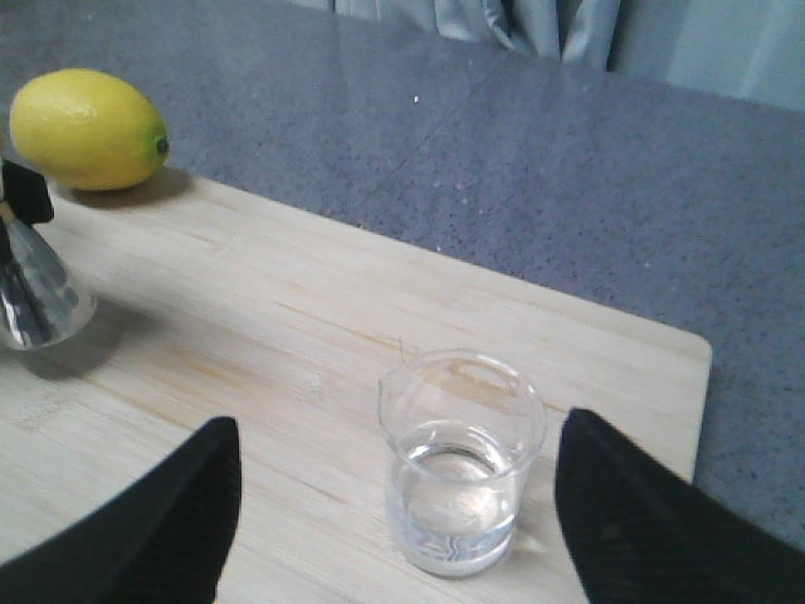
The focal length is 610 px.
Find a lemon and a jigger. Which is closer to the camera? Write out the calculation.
Lemon: pixel (84, 126), depth ≈ 32.1 cm
Jigger: pixel (45, 305), depth ≈ 24.5 cm
Compare the depths: 24.5 < 32.1
Closer to the camera: jigger
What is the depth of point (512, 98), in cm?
51.5
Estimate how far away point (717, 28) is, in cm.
51.6
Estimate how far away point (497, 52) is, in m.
0.586
